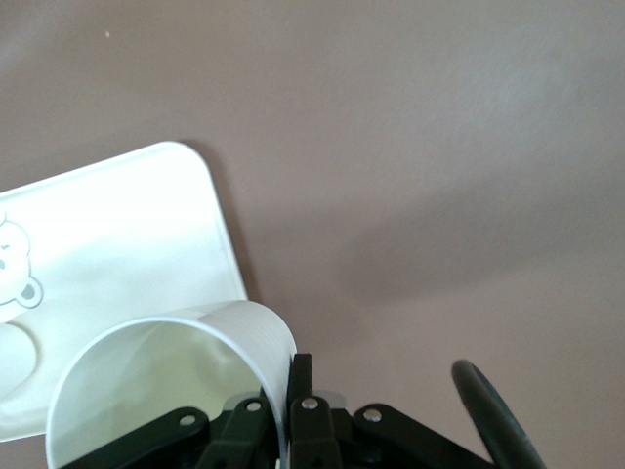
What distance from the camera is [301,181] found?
0.29 m

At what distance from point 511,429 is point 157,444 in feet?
0.29

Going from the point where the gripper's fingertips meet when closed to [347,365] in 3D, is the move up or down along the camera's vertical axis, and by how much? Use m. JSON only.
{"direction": "down", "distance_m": 0.048}

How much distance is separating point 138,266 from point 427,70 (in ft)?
0.91

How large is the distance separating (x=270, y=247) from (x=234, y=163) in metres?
0.07

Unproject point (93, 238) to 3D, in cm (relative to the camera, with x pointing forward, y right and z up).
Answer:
(32.3, -19.1, -0.2)

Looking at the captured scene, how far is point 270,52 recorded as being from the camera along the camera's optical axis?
0.929 ft

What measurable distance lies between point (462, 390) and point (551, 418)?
0.25 metres

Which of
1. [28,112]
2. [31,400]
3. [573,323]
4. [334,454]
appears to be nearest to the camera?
[334,454]

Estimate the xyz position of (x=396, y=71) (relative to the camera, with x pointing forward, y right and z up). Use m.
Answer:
(0.274, 0.060, 0.120)

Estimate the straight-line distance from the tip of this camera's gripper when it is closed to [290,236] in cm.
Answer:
15.2

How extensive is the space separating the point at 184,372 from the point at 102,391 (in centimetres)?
4.6

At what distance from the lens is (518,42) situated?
0.26m

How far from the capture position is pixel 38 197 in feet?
1.06

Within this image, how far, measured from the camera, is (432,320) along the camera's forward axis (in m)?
0.30

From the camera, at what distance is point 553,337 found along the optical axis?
0.947ft

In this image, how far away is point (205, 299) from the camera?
1.046 ft

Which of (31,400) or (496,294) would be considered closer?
(496,294)

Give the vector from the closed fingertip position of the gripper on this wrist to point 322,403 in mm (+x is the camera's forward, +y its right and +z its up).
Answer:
(-45, 13, 7)

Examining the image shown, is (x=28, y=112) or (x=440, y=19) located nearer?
(x=440, y=19)

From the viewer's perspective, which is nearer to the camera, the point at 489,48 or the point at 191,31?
the point at 489,48

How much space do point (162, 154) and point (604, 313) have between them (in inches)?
14.22

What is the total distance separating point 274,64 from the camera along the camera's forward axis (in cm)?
28.4

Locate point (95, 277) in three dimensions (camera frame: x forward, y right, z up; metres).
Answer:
(0.329, -0.193, -0.037)

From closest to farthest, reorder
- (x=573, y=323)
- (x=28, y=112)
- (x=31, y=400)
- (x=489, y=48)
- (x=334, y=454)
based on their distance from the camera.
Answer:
(x=334, y=454) → (x=489, y=48) → (x=573, y=323) → (x=28, y=112) → (x=31, y=400)

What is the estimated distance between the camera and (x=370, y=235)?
11.62 inches

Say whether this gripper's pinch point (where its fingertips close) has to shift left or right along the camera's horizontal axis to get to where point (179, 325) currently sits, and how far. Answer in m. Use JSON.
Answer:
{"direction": "left", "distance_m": 0.054}
